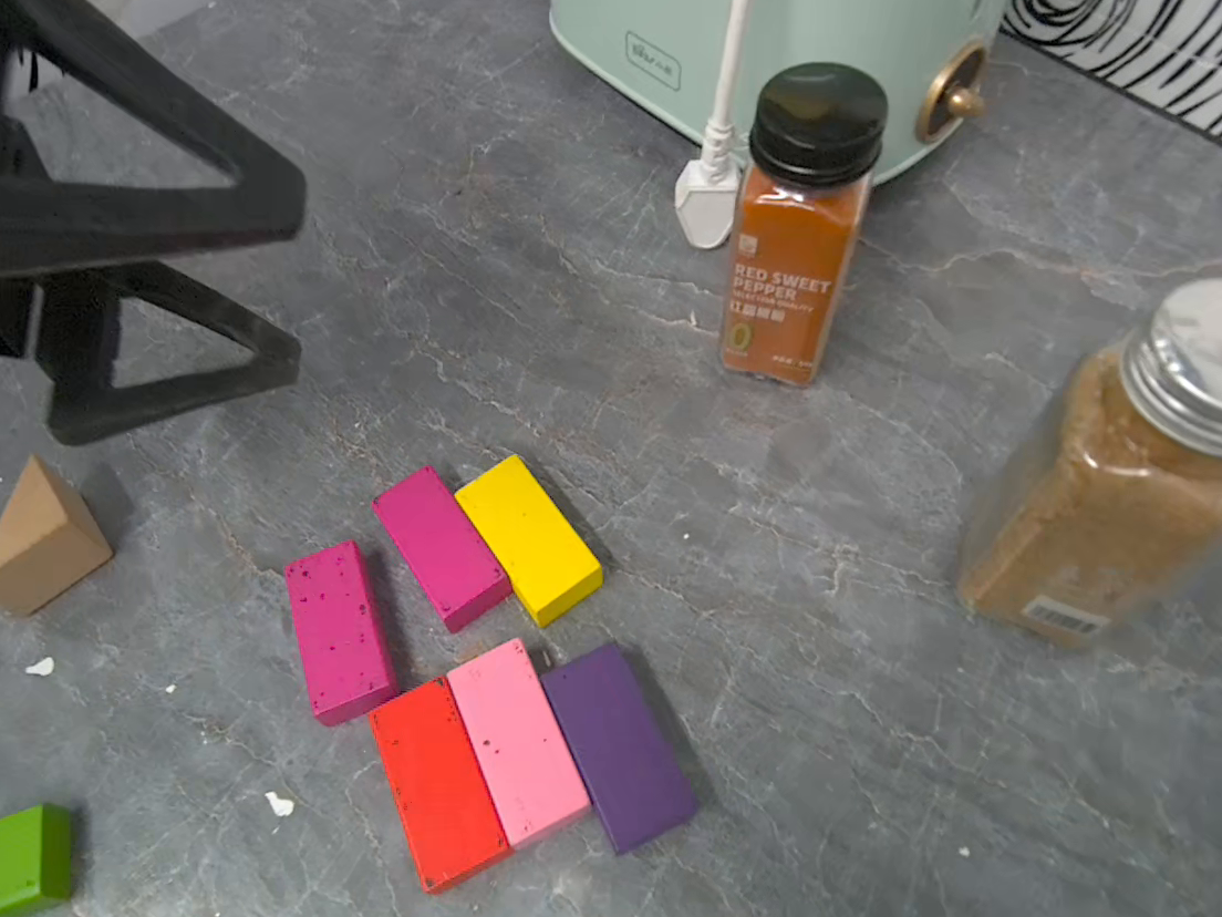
Prompt: What's your best estimate of how long the pink brick at (348,665) is?
Response: 6.2 cm

Prompt: Determine the physical width of the pink brick at (348,665).
Response: 3.0 cm

Prompt: Let's figure out how wide the purple brick at (635,781) is.
Response: 2.9 cm

Prompt: Tell me the distance between the camera and the magenta brick at (421,513).
Response: 29.3 cm

Prompt: Distance of the purple brick at (635,781) from the lens?
Response: 24.0 cm

Prompt: What's the camera depth reading for the pink brick at (348,665)?
Response: 26.6 cm

